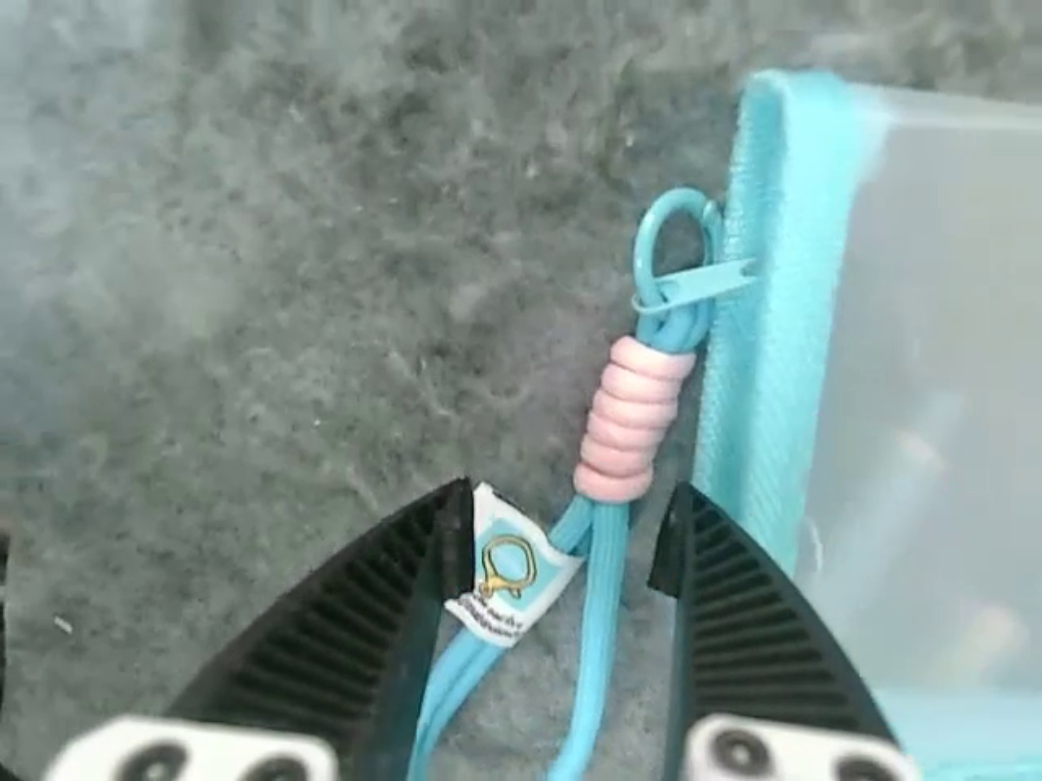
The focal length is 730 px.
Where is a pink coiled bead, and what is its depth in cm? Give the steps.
Position in the image: (642, 381)
Endpoints: (601, 500), (654, 350)
Size in pixels = √((654 − 601)² + (500 − 350)²) = 159 px
Physical size ≈ 3.1 cm
Depth = focal length × physical size ÷ size in pixels = 730 × 3.1 ÷ 159 = 14.2 cm
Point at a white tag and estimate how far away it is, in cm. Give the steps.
Position in the image: (523, 573)
Endpoints: (457, 617), (532, 523)
Size in pixels = √((532 − 457)² + (617 − 523)²) = 120 px
Physical size ≈ 2.7 cm
Depth = focal length × physical size ÷ size in pixels = 730 × 2.7 ÷ 120 = 16.4 cm
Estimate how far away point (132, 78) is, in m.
0.125
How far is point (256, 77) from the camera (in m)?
0.125
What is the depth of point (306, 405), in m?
0.145
